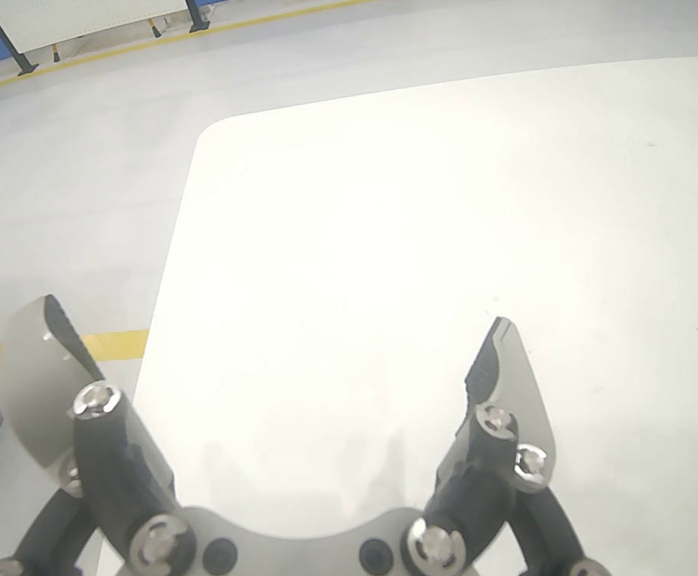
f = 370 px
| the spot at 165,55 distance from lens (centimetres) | 237.9 |
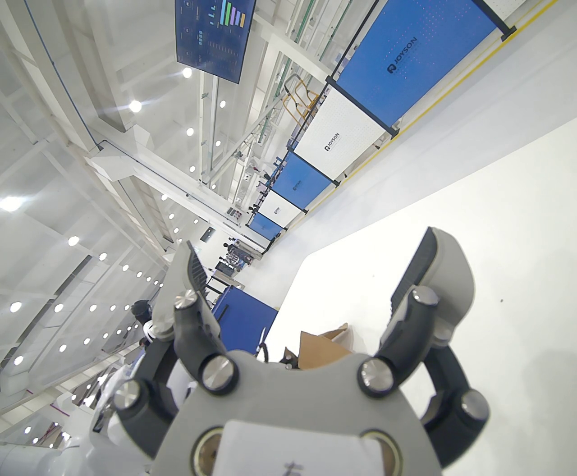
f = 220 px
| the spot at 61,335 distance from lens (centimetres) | 428.0 |
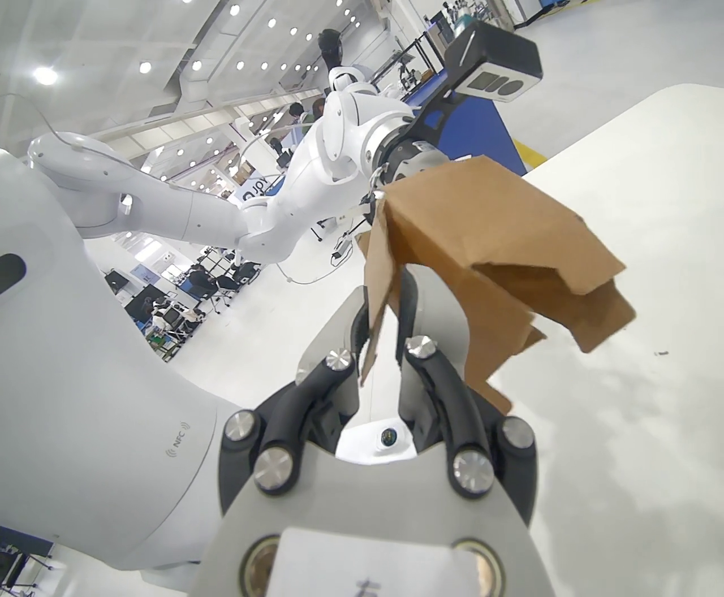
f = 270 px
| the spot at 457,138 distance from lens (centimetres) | 137.5 |
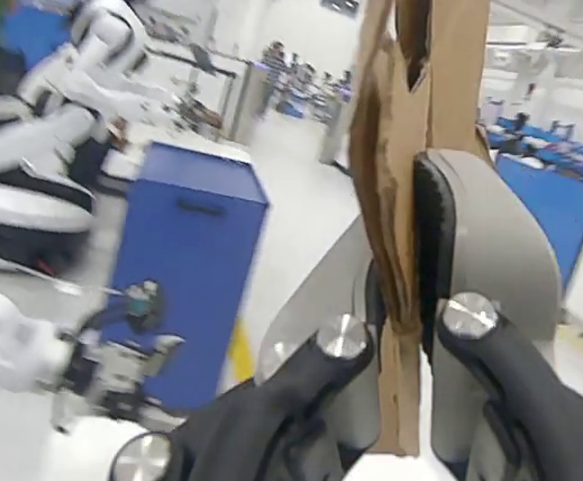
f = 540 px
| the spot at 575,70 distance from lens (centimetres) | 532.2 |
